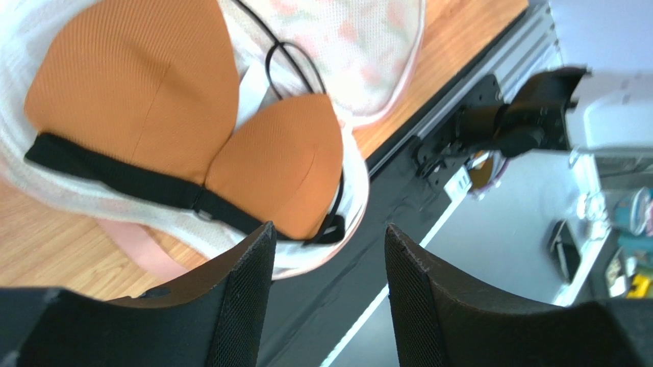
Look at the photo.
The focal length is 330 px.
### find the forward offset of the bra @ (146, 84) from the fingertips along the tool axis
Around 124 millimeters to go.

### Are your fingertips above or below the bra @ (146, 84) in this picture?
The fingertips appear below the bra @ (146, 84) in the picture.

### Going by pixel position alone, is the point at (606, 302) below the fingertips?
Yes.

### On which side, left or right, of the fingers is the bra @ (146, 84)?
Left, that's it.

